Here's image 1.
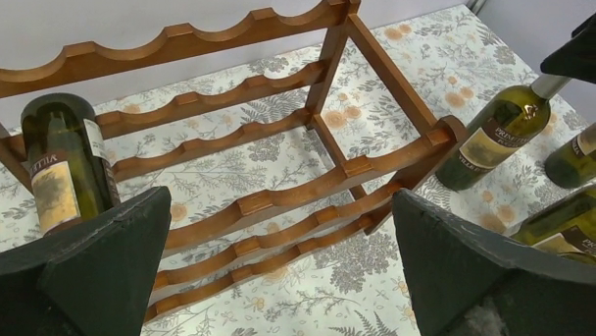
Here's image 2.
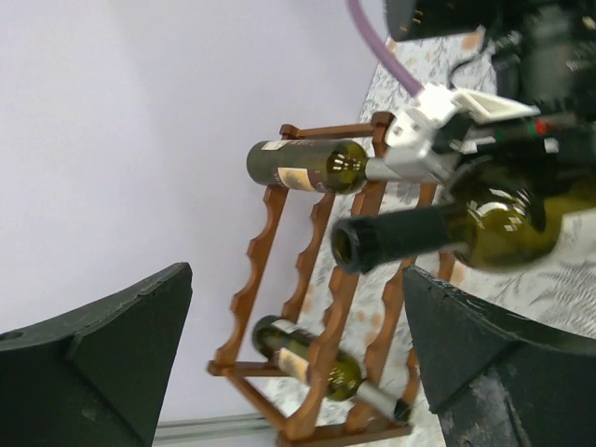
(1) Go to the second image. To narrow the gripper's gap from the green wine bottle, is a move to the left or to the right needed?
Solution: right
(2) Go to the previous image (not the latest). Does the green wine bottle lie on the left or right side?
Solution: left
